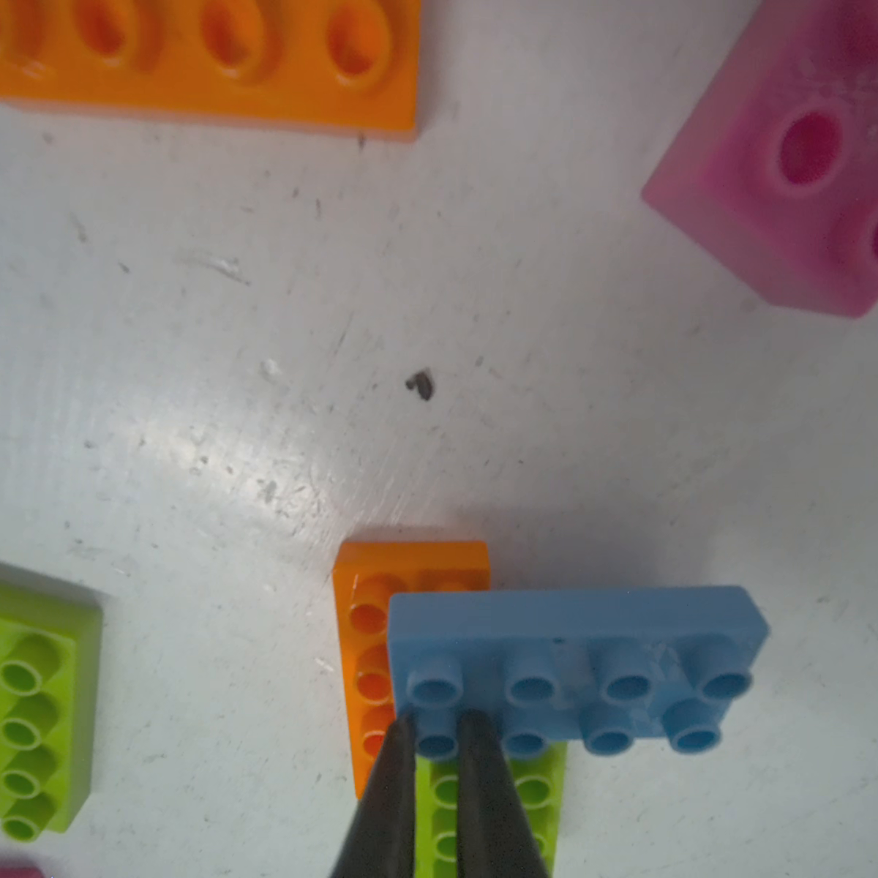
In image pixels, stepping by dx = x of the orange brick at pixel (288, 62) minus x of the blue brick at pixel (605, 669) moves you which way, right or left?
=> left
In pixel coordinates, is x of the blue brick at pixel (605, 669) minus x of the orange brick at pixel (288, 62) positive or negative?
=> positive
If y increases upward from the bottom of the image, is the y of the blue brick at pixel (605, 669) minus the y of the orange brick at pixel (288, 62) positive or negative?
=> negative
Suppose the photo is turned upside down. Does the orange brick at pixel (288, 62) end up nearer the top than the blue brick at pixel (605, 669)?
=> no
